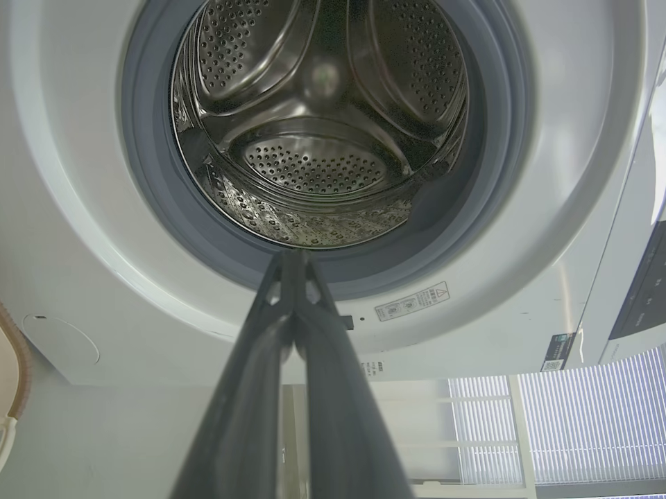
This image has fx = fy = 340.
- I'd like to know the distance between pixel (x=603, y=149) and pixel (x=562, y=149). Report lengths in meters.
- Approx. 0.027 m.
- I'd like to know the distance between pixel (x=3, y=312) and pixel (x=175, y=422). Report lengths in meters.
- Approx. 0.622 m.
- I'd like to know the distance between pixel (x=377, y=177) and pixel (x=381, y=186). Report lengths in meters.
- Approx. 0.024 m.
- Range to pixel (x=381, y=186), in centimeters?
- Approx. 74.7 cm.
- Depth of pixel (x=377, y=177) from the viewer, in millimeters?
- Approx. 734 mm.
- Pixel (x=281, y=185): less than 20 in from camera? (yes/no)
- No.
